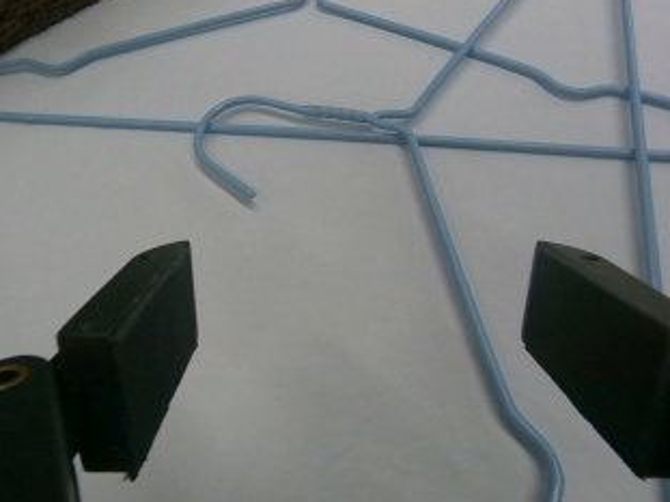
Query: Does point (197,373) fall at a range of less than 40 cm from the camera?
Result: Yes
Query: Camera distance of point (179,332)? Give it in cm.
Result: Around 8.7 cm
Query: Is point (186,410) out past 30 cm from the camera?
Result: No
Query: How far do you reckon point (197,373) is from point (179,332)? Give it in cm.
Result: Around 9.2 cm
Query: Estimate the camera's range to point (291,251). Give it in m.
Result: Around 0.195 m
